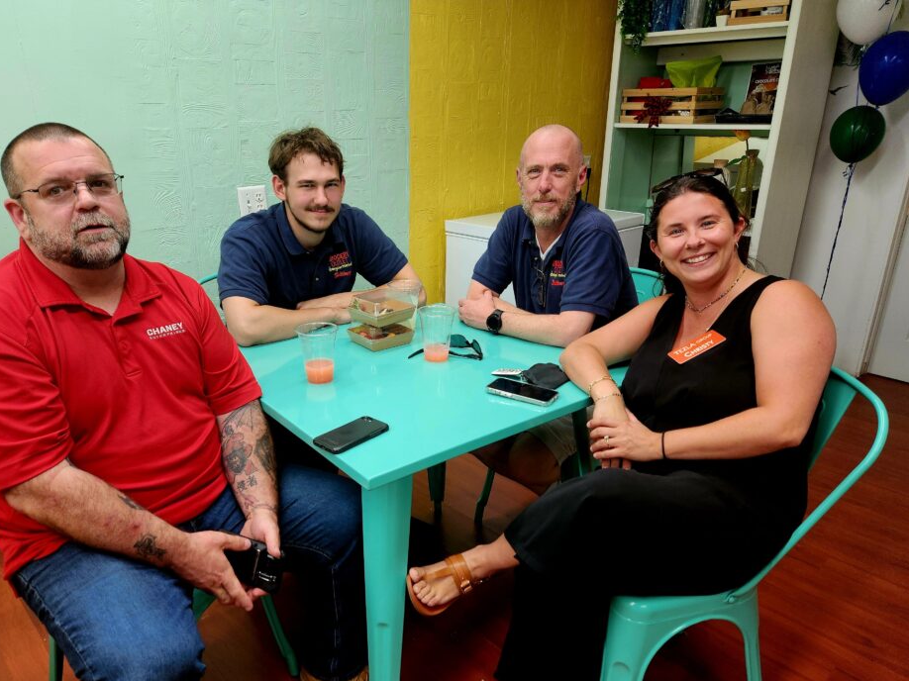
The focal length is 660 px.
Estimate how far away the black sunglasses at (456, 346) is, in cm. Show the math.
Edges: (409, 354), (483, 356)
Physical span ≈ 20.4 cm
Span in the image = √((483 − 409)² + (356 − 354)²) = 74 px
Depth = focal length × physical span ÷ span in the image = 660 × 20.4 ÷ 74 = 181.9 cm
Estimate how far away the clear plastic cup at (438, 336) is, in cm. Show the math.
Edges: (436, 303), (436, 362)
Physical span ≈ 15.4 cm
Span in the image = 362 − 303 = 59 px
Depth = focal length × physical span ÷ span in the image = 660 × 15.4 ÷ 59 = 172.3 cm
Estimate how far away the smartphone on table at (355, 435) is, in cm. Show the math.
Edges: (320, 449), (382, 421)
Physical span ≈ 13.4 cm
Span in the image = √((382 − 320)² + (449 − 421)²) = 68 px
Depth = focal length × physical span ÷ span in the image = 660 × 13.4 ÷ 68 = 130.1 cm
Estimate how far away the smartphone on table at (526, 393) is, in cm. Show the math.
Edges: (489, 383), (555, 399)
Physical span ≈ 15.4 cm
Span in the image = √((555 − 489)² + (399 − 383)²) = 68 px
Depth = focal length × physical span ÷ span in the image = 660 × 15.4 ÷ 68 = 149.5 cm
